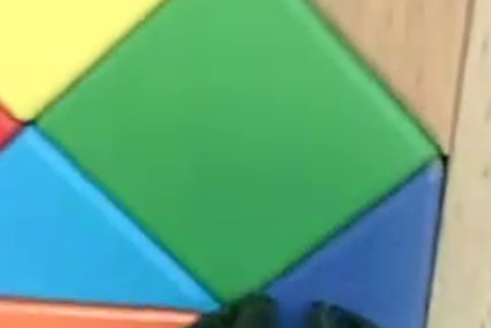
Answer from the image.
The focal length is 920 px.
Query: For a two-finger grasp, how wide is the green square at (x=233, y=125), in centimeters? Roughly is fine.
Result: 4cm.
